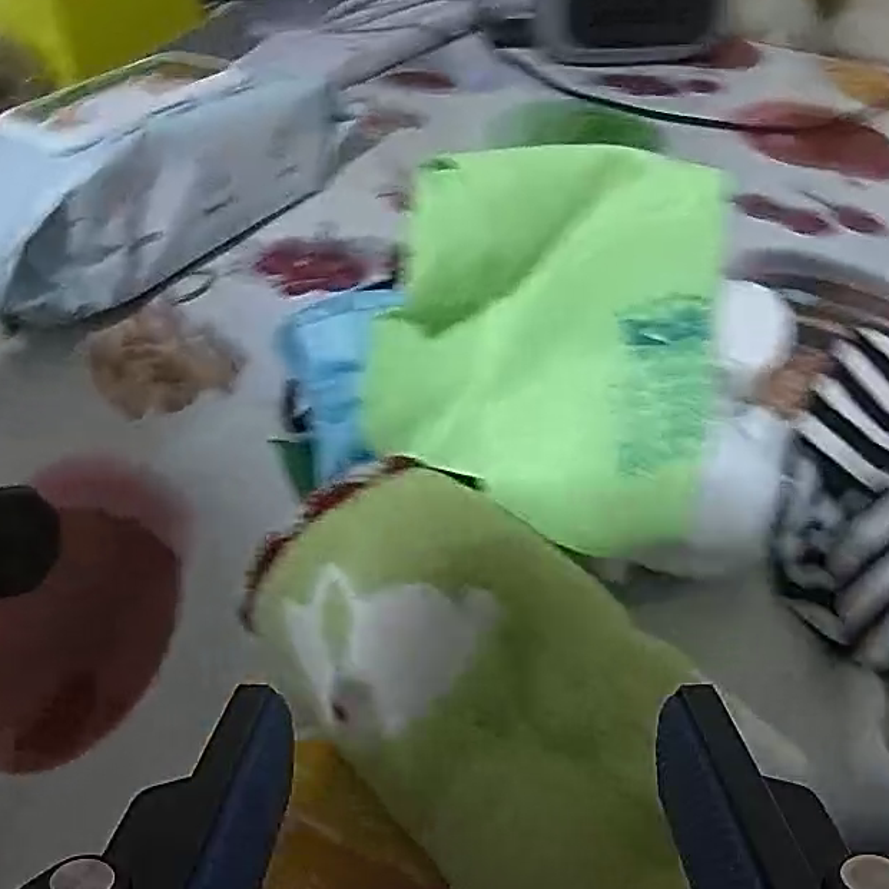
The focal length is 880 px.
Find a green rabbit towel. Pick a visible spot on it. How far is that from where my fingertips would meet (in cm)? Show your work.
Where the fingertips would meet: pixel (474, 728), depth ~ 12.9 cm
Green rabbit towel: pixel (488, 745), depth ~ 14.2 cm
Ahead = object depth - fingertip depth = 14.2 - 12.9 = 1.3 cm
Right of the fingertips ~ 0.3 cm
Down from the fingertips ~ 0.7 cm
Distance = sqrt(ahead**2 + right**2 + down**2) = sqrt(1.3**2 + 0.3**2 + 0.7**2) = 1.5 cm
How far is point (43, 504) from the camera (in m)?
0.140
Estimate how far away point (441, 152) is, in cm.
38.0
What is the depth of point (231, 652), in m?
0.197
